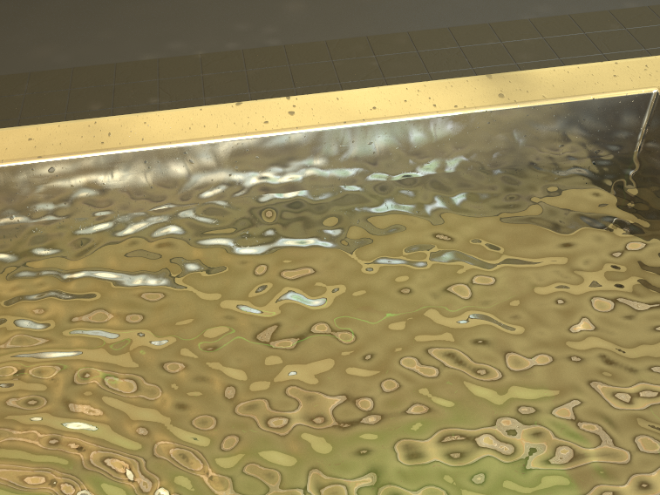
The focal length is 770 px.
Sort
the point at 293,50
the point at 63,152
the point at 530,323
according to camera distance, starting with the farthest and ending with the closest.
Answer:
the point at 293,50 → the point at 63,152 → the point at 530,323

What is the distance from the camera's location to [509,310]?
1.03m

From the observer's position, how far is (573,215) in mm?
1165

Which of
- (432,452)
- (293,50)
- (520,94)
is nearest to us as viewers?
(432,452)

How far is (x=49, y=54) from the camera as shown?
2.85 m

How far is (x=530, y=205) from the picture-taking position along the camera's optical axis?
118 centimetres

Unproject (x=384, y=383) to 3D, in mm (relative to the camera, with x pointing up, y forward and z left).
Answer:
(-165, 938, -65)

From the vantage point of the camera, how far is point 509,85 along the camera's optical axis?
1.22 meters

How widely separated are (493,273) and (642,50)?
6.71 feet

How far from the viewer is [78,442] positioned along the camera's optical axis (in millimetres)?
875

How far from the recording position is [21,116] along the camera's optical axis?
8.34ft

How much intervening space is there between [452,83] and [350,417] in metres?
0.58

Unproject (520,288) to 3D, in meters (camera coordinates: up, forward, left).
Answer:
(-0.06, 1.05, -0.26)

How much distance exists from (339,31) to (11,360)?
7.31 ft

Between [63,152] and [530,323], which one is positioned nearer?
[530,323]

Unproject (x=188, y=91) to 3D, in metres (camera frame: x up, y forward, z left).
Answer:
(0.53, 2.63, 0.49)

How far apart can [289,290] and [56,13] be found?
98.9 inches

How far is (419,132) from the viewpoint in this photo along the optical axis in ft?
3.87

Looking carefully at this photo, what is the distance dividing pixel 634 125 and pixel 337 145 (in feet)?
1.54

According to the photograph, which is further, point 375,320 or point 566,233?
point 566,233

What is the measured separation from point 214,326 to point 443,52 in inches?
80.0

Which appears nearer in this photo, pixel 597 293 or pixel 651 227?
pixel 597 293

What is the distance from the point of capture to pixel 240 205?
1.19 metres
